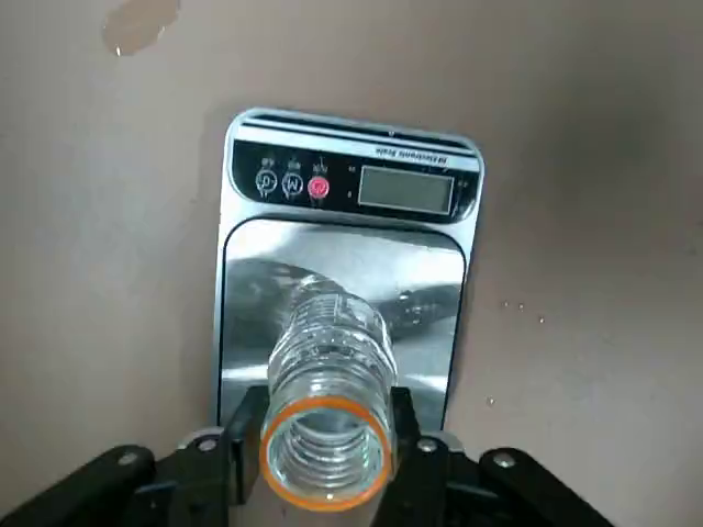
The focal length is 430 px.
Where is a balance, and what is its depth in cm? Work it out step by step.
Position in the image: (365, 208)
Endpoints: (217, 264), (467, 281)
Span in the image = √((467 - 217)² + (281 - 264)²) = 251 px
Real span ≈ 14.8 cm
Distance = focal length × real span / span in the image = 430 × 14.8 / 251 = 25.4 cm
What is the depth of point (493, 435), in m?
0.309
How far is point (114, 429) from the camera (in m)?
0.277
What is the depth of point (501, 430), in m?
0.309
